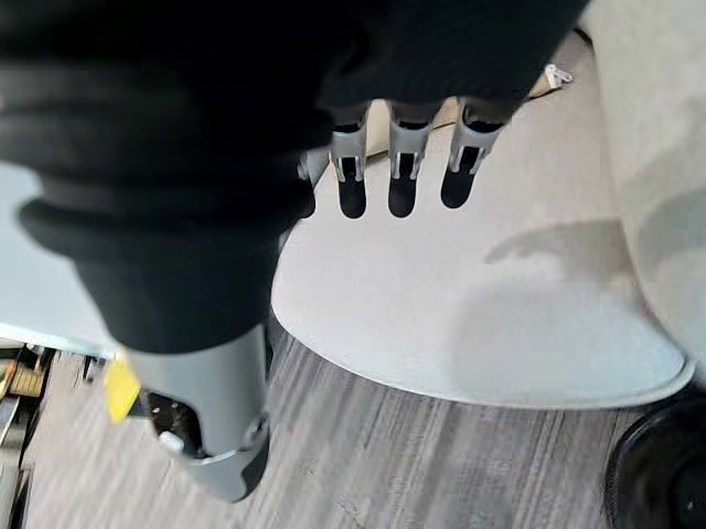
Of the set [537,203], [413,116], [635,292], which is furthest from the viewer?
[537,203]

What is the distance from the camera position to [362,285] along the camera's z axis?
402mm

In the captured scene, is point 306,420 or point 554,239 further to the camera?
point 306,420

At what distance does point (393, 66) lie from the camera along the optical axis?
6.3 cm

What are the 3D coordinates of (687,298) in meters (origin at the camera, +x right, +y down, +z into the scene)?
(0.170, 0.008, 0.167)

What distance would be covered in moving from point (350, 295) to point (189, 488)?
1.175 metres

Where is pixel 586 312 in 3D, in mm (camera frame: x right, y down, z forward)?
(169, 21, 236)

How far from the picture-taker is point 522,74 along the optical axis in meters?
0.076

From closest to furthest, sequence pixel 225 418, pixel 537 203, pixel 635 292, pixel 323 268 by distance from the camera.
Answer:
pixel 225 418
pixel 635 292
pixel 537 203
pixel 323 268

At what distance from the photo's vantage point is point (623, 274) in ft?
0.737

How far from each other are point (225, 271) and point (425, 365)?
29.3cm

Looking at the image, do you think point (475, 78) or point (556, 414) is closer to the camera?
point (475, 78)

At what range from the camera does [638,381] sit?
0.737 ft

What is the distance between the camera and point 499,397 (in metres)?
0.279

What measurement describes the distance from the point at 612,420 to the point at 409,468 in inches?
13.81

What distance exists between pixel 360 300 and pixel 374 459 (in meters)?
0.491

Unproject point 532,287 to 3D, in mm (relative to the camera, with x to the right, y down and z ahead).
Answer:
(148, 5, 263)

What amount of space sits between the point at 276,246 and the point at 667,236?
0.671 ft

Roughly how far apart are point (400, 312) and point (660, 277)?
7.89 inches

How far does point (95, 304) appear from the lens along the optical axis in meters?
0.057

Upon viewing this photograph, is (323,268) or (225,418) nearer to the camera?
(225,418)

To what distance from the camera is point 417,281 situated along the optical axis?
0.344 m

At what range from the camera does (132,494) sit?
148.4 centimetres
